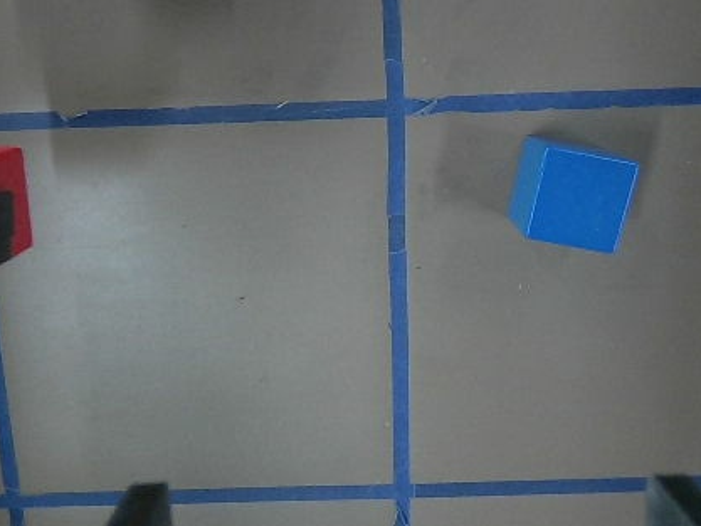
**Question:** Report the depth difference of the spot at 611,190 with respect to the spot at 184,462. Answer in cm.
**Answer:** -9.8

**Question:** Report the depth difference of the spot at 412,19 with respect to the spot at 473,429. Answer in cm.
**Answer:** -6.5

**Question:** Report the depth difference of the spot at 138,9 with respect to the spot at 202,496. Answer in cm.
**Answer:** -8.0

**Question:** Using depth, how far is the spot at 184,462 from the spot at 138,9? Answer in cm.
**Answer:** 27.3

